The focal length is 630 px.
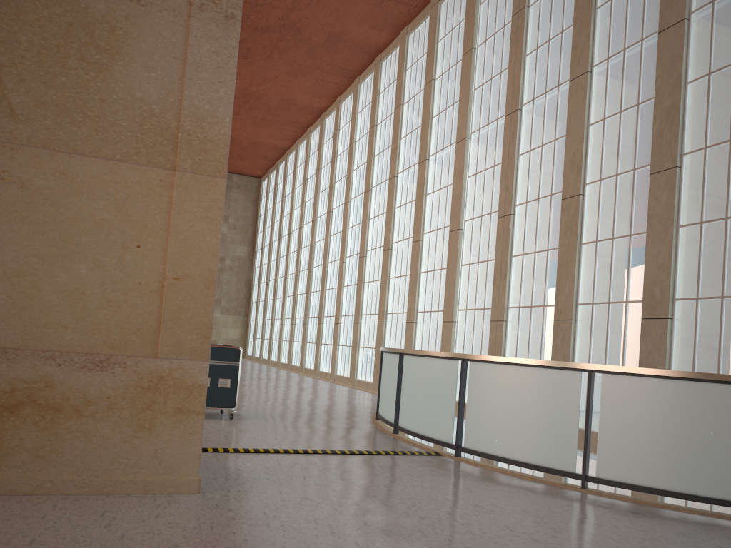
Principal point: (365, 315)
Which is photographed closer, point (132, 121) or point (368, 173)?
point (132, 121)

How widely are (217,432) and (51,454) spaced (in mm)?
5071

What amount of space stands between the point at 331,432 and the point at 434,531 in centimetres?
658

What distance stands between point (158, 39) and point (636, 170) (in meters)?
12.8

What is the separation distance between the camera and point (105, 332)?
21.9 feet

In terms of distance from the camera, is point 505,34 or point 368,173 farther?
point 368,173

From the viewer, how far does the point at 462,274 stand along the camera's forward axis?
23.5m

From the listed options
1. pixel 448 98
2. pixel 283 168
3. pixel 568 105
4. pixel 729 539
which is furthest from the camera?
pixel 283 168

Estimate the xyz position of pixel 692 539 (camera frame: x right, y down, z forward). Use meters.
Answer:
(3.45, 2.37, 6.67)

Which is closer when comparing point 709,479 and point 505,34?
point 709,479

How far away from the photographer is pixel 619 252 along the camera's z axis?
53.0 ft

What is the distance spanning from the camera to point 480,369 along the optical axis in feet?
34.1

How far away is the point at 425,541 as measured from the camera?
19.3 feet

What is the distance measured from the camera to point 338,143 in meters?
39.5

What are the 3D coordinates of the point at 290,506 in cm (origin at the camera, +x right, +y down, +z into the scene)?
(-79, 203, 673)

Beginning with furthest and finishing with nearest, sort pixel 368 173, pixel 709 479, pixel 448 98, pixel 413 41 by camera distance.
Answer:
pixel 368 173, pixel 413 41, pixel 448 98, pixel 709 479

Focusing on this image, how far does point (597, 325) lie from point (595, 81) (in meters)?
6.86

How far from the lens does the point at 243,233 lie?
6117cm

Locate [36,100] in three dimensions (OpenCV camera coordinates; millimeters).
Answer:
(-3375, -2210, 6485)

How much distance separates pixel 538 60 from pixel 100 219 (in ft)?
57.4

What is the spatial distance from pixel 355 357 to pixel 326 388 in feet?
26.7

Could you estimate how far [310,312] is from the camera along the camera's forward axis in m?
41.8

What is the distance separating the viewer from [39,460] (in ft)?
21.0
